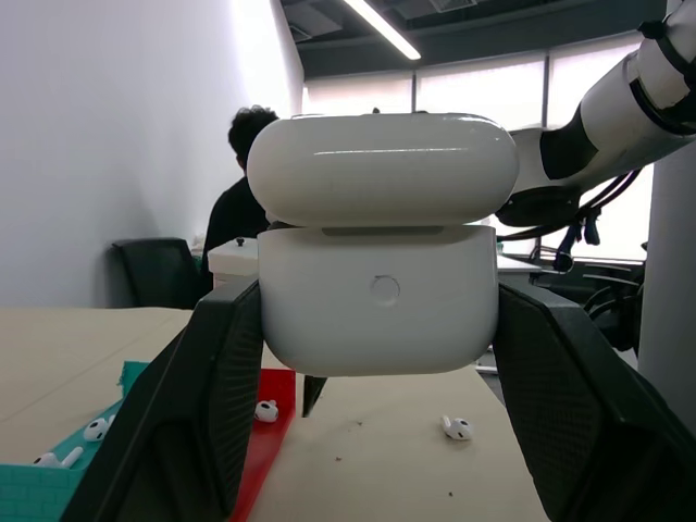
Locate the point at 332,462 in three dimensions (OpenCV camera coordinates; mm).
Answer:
(-9, 137, 293)

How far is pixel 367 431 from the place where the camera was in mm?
336

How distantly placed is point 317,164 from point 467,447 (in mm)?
297

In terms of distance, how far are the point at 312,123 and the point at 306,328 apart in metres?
0.040

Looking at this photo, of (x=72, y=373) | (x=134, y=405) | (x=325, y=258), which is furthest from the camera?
(x=72, y=373)

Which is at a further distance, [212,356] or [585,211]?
[585,211]

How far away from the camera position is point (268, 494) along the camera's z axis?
10.06 inches

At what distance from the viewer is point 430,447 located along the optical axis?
0.315 m

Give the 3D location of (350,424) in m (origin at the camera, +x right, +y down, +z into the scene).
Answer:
(0.005, 0.130, 0.346)

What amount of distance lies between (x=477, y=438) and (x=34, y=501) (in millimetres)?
278

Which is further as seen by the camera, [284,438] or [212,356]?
[284,438]

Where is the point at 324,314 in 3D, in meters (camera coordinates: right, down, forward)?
(-0.004, 0.010, 0.087)

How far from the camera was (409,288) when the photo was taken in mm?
86

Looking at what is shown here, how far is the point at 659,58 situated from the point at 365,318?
0.971ft

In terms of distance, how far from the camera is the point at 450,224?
85 millimetres

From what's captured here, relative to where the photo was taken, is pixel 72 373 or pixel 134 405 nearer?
pixel 134 405

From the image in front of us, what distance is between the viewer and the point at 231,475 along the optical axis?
0.233 ft

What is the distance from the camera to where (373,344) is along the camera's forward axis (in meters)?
0.087

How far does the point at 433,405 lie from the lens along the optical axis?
38.7cm

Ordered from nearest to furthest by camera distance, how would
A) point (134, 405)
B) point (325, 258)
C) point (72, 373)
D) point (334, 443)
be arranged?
point (134, 405) < point (325, 258) < point (334, 443) < point (72, 373)

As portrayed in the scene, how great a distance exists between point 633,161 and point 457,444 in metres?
0.246

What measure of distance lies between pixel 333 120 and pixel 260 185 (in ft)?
0.060

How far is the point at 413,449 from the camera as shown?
12.24 inches
